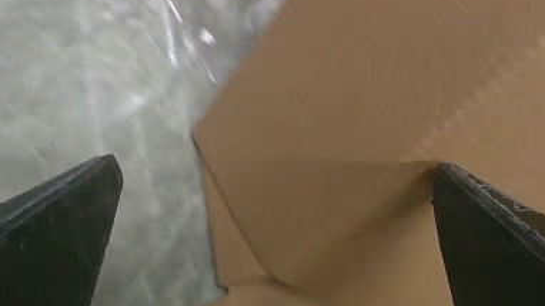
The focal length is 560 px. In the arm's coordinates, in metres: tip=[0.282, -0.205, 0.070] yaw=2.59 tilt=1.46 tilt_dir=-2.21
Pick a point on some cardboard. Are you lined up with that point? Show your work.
Cardboard: at (527, 10)
Going straight down, the gripper lands at: (166, 228)
Error right in the image ≈ 0.022 m
Error up in the image ≈ 0.025 m
Image right, in the arm's axes = (cos(yaw), sin(yaw)) = (cos(2.59), sin(2.59)) = (-0.852, 0.524)
Image up, in the arm's axes = (-sin(yaw), cos(yaw)) = (-0.524, -0.852)
Move = error right · image right + error up · image up = 0.022 · (-0.852, 0.524) + 0.025 · (-0.524, -0.852) = (-0.032, -0.010) m
Target = tip + move = (0.282, -0.205) + (-0.032, -0.010) = (0.250, -0.215) m
Length of the move = √((-0.032)² + (-0.010)²) = 0.034 m
Lined up (within 0.02 m)? 0.034 ≥ 0.02, so no
